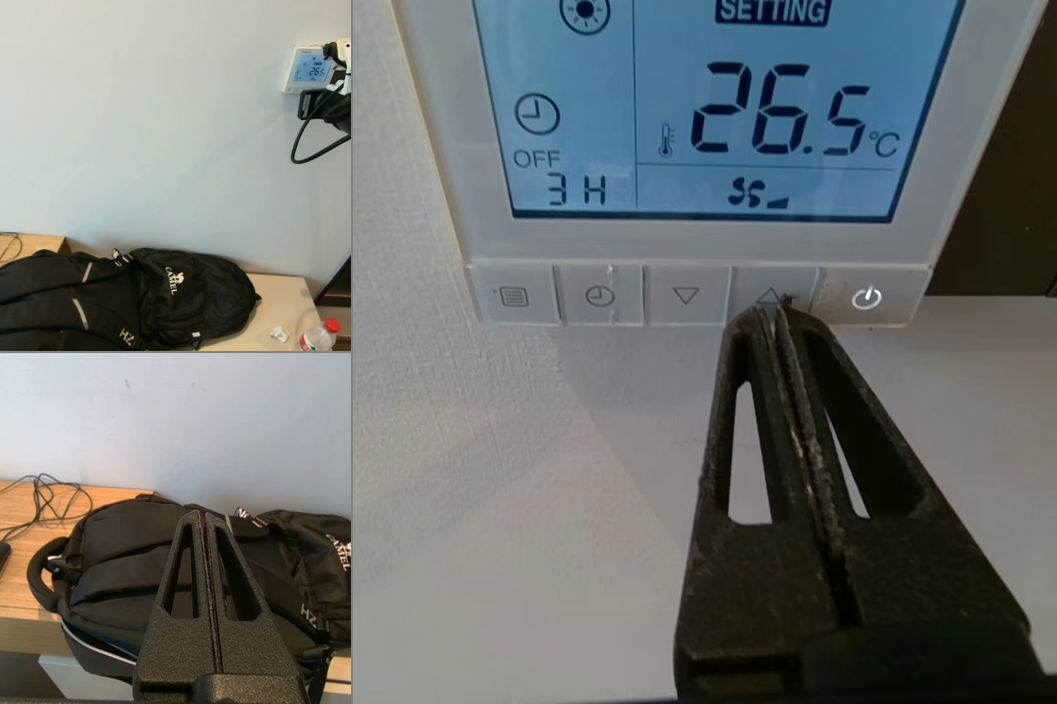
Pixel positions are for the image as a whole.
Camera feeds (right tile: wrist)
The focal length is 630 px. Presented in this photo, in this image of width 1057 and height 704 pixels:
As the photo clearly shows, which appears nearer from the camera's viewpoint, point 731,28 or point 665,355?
point 731,28

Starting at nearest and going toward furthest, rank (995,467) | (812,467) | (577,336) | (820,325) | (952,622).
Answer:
(952,622) < (812,467) < (820,325) < (577,336) < (995,467)

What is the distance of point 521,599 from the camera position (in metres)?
0.237

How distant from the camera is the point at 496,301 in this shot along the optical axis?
11.2cm

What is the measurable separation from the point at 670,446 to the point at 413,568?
0.113m

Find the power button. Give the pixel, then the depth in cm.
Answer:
[865,298], 11.7 cm

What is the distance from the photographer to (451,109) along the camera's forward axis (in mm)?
87

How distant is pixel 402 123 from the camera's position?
4.27 inches

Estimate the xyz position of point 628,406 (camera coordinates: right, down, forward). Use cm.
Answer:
(-2.1, 1.5, 16.6)

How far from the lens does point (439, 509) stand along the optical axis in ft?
0.637

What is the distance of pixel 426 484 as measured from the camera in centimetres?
18.6

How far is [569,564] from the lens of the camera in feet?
0.728

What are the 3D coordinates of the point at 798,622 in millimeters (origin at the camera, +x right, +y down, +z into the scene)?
(10, 30, 70)

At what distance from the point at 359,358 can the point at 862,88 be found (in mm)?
127

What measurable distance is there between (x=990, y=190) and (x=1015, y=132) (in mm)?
11

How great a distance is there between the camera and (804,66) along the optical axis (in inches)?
3.46

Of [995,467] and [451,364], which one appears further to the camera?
[995,467]

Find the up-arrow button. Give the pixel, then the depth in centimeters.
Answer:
(774, 295), 11.6 centimeters

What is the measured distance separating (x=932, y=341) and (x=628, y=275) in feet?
0.274
